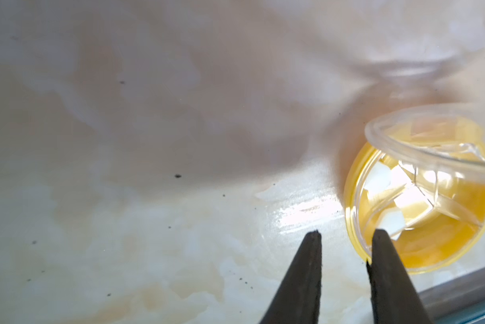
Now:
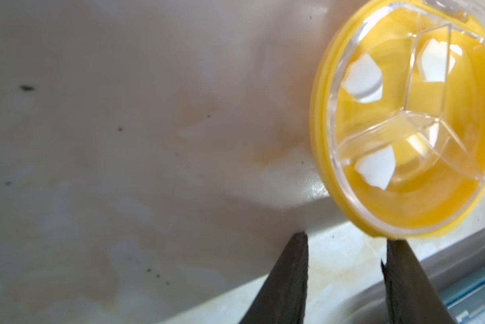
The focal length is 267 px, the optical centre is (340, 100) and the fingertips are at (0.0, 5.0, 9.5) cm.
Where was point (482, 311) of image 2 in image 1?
out of view
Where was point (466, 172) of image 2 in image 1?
[466, 220]
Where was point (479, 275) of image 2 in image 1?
out of view
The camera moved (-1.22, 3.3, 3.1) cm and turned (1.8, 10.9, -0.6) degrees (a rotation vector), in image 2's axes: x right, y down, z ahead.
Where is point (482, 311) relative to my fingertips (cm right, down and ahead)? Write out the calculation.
Same point in image 1: out of view, so can't triangulate
Depth ≈ 11.9 cm
Right of the camera ≈ 6.3 cm
Down from the camera ≈ 8.8 cm
Offset = (right, down, depth) − fingertips = (6.3, 8.8, 11.9) − (0.0, 5.0, 9.5) = (6.3, 3.8, 2.4) cm
Would the fingertips close on that exact spot? no
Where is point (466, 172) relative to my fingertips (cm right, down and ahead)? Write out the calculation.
Same point in image 1: (466, 220)
Lens distortion: small
With the camera's turn undone = (466, 220) rotated by (-1.8, -10.9, 0.6) degrees = (408, 223)
Parallax in x = 408 − 466 = -58 px
Pixels from centre = 408 − 340 = 68 px
Depth = (focal length × move right − pixels from centre × move ahead) / parallax = (267 × (-1.22) − 68 × 3.1) / (-58) = (-325.74 − 210.8) / (-58) = -536.54 / (-58) = 9.3 cm
Right of the camera ≈ 4.4 cm
Down from the camera ≈ 2.3 cm
Offset = (right, down, depth) − fingertips = (4.4, 2.3, 9.3) − (0.0, 5.0, 9.5) = (4.4, -2.7, -0.2) cm
Would the fingertips close on that exact spot? no
